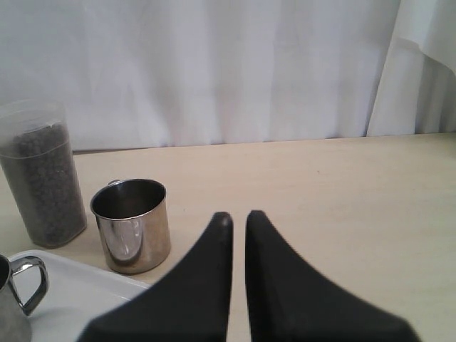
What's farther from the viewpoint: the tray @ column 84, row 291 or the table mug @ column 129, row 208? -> The table mug is further.
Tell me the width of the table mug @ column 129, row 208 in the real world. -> Around 7.6 centimetres across.
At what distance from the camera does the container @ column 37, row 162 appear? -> It's 39.4 centimetres away.
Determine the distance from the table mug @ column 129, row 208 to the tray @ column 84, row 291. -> ~10.6 centimetres
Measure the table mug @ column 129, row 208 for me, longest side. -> My estimate is 11.1 centimetres.
